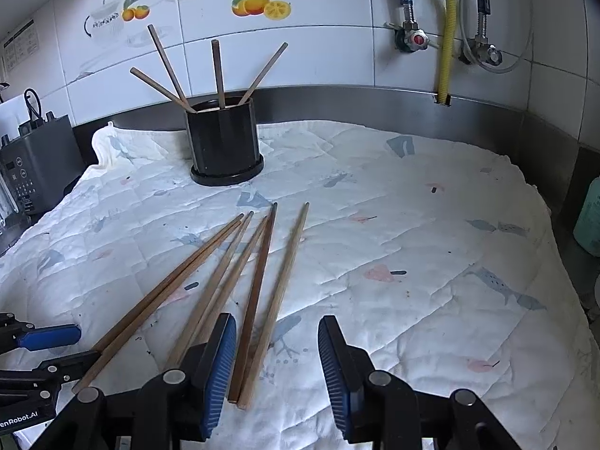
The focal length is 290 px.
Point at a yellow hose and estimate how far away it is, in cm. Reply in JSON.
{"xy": [440, 94], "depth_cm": 39.3}
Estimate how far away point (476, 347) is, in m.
0.167
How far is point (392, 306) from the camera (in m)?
0.210
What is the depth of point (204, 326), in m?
0.212
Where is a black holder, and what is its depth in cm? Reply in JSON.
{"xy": [227, 157], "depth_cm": 39.2}
